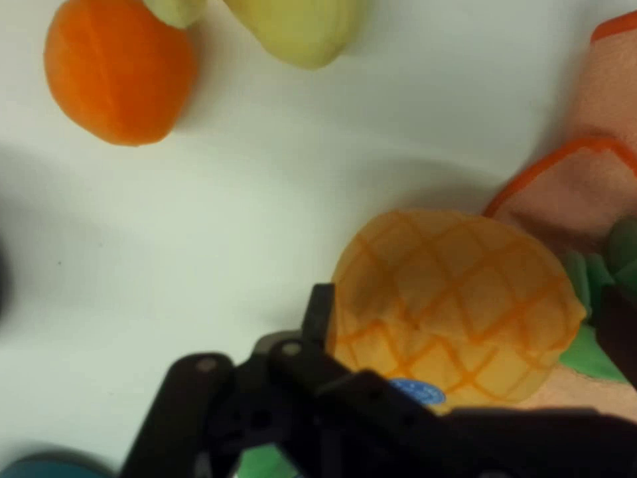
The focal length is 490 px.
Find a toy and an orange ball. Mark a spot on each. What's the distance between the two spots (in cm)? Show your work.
Toy: at (460, 314), depth ≈ 16.4 cm
Orange ball: at (117, 57), depth ≈ 17.7 cm
Gap across the image ≈ 15.3 cm
Depth gap = 17.7 − 16.4 = 1.3 cm
Straight-line distance = √(gap across the image² + depth gap²) = √(15.3² + 1.3²) = 15.4 cm
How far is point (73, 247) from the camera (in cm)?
24.9
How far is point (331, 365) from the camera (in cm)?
10.9
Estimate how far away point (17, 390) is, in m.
0.285
